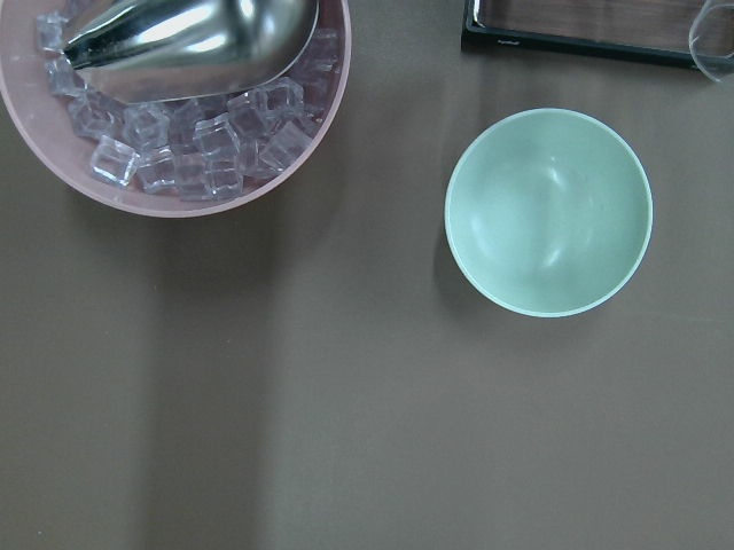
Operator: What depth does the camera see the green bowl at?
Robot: 39.2 cm
